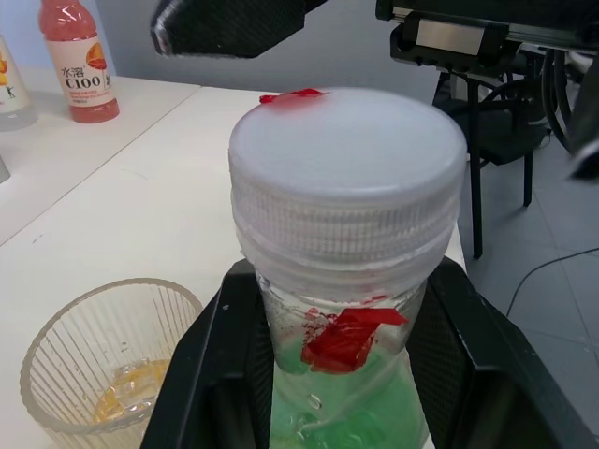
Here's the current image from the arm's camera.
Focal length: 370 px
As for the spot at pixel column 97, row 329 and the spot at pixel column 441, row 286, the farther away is the spot at pixel column 97, row 329.
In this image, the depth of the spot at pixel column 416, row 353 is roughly 3 in.
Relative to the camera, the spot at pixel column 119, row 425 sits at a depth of 5 in.
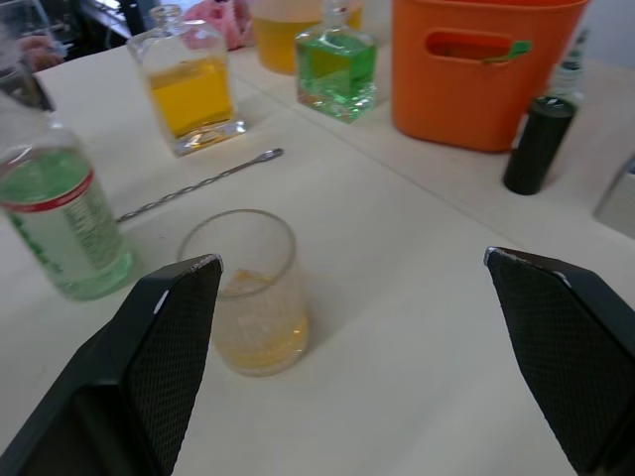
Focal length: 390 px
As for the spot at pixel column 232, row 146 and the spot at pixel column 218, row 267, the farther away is the spot at pixel column 232, row 146.
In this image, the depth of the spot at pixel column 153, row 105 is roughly 17 in.
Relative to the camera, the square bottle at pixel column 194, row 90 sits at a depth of 16 in.
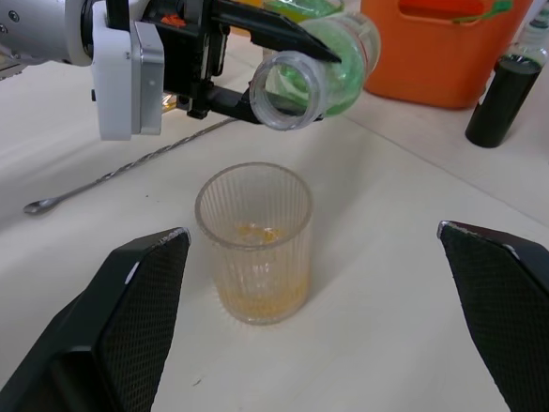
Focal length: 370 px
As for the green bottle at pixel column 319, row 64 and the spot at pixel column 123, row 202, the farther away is the spot at pixel column 123, row 202.
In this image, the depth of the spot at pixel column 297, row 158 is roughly 15 in.
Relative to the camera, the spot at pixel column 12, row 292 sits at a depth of 11 in.
